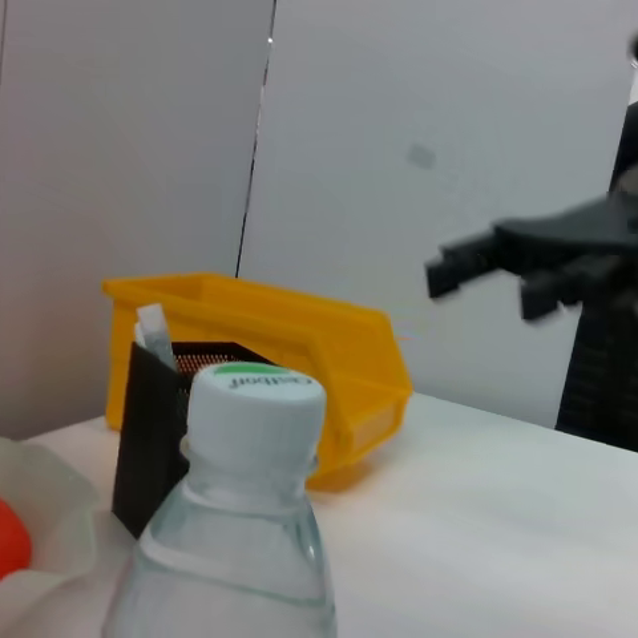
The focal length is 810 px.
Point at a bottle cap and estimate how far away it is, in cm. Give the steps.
Position in the image: (254, 412)
Opposite edges: (189, 410), (321, 427)
Size in pixels = sqrt((321 - 189)^2 + (427 - 410)^2) = 133 px
Actual size ≈ 3.0 cm
Distance from the camera = focal length * actual size / size in pixels = 810 * 3.0 / 133 = 18.3 cm
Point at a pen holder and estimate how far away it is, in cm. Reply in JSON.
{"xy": [152, 461], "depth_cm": 45.6}
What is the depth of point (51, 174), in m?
0.63
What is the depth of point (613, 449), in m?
0.81
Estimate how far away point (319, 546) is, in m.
0.20
